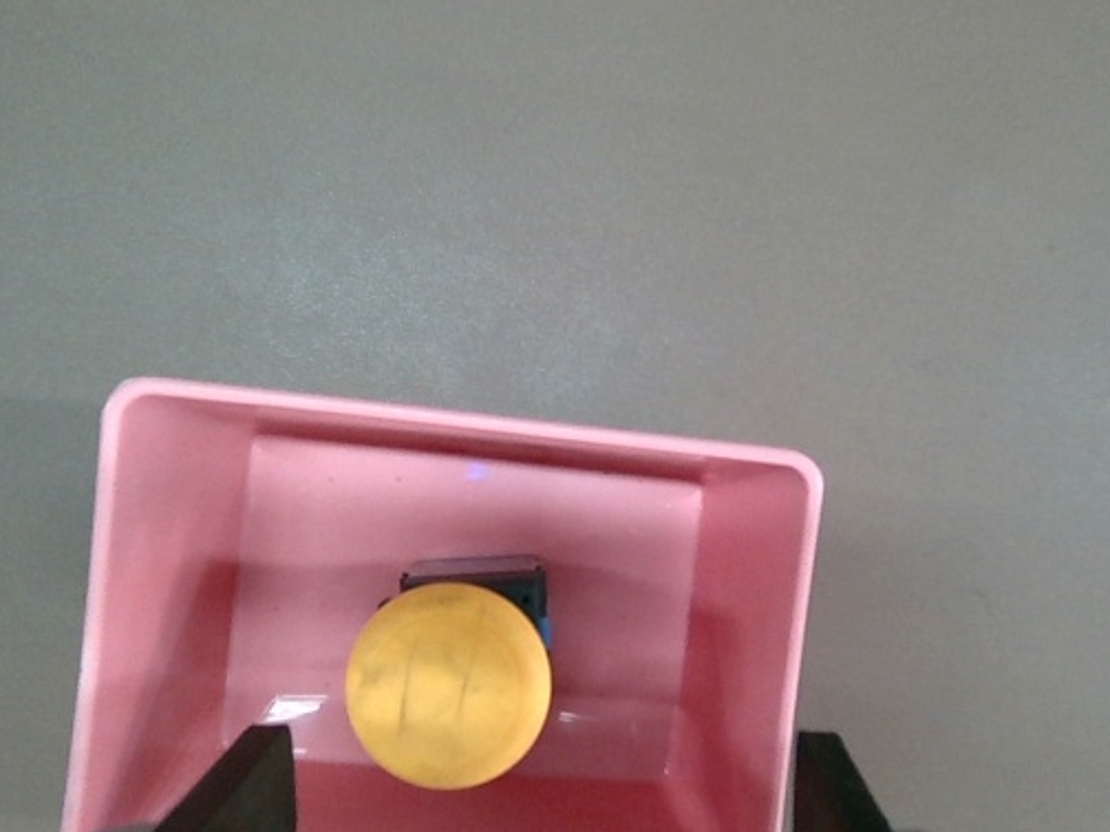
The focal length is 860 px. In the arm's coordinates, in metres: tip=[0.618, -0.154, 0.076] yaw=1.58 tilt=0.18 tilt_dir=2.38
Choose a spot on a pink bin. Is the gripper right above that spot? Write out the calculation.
Pink bin: pixel (261, 515)
Spot straight below the gripper: (532, 656)
Gap right in the picture ≈ -0.074 m
Gap up in the picture ≈ 0.042 m
Picture right, in the arm's axes = (cos(yaw), sin(yaw)) = (cos(1.58), sin(1.58)) = (-0.009, 1.000)
Picture up, in the arm's axes = (-sin(yaw), cos(yaw)) = (-1.000, -0.009)
Move = gap right × picture right + gap up × picture up = -0.074 × (-0.009, 1.000) + 0.042 × (-1.000, -0.009) = (-0.041, -0.074) m
Target = tip + move = (0.618, -0.154) + (-0.041, -0.074) = (0.577, -0.228) m
Length of the move = √((-0.041)² + (-0.074)²) = 0.085 m
Lined up (within 0.02 m)? 0.085 ≥ 0.02, so no
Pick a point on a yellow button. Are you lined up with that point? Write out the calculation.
Yellow button: pixel (449, 665)
Spot straight below the gripper: (532, 656)
Gap right in the picture ≈ -0.020 m
Gap up in the picture ≈ 0.018 m
Picture right, in the arm's axes = (cos(yaw), sin(yaw)) = (cos(1.58), sin(1.58)) = (-0.009, 1.000)
Picture up, in the arm's axes = (-sin(yaw), cos(yaw)) = (-1.000, -0.009)
Move = gap right × picture right + gap up × picture up = -0.020 × (-0.009, 1.000) + 0.018 × (-1.000, -0.009) = (-0.018, -0.020) m
Target = tip + move = (0.618, -0.154) + (-0.018, -0.020) = (0.600, -0.174) m
Length of the move = √((-0.018)² + (-0.020)²) = 0.027 m
Lined up (within 0.02 m)? 0.027 ≥ 0.02, so no
